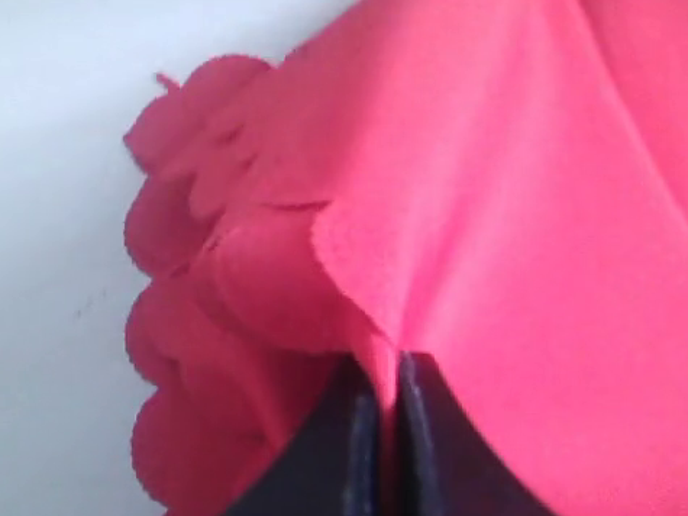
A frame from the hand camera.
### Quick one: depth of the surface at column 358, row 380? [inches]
4.1 inches

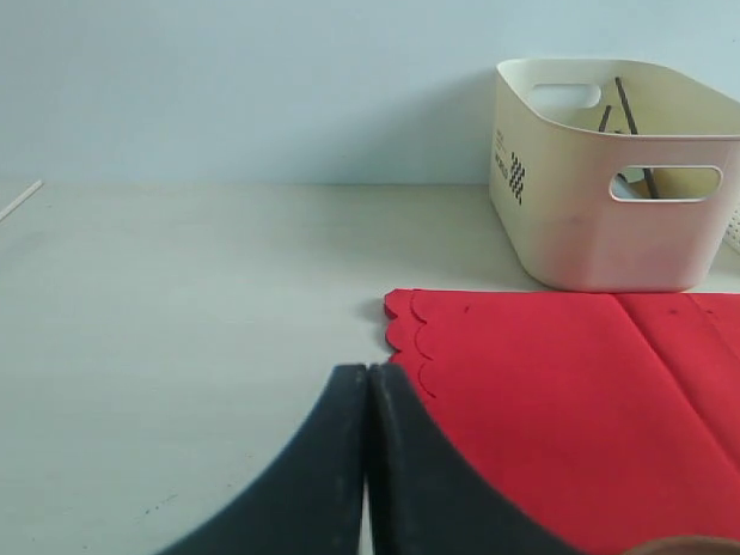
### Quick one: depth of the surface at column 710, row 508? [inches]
12.1 inches

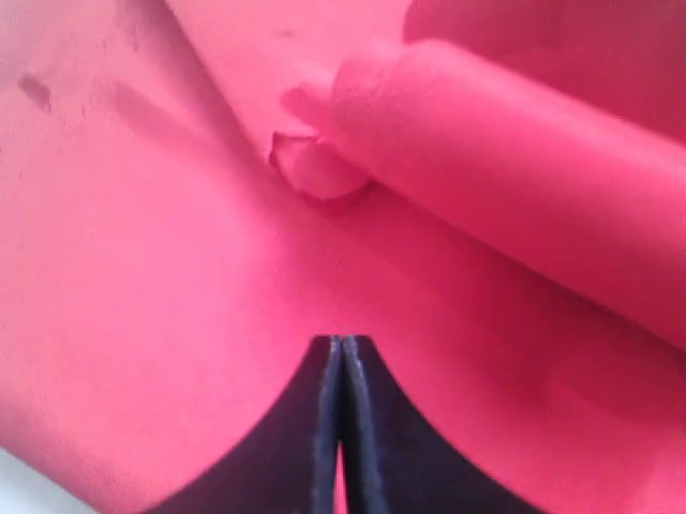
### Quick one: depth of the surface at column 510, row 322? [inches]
6.8 inches

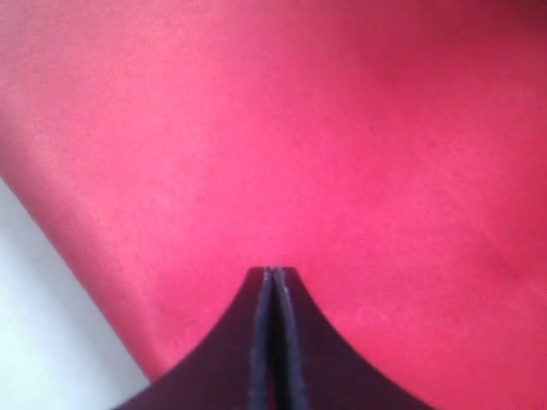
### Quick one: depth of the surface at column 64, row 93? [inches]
6.3 inches

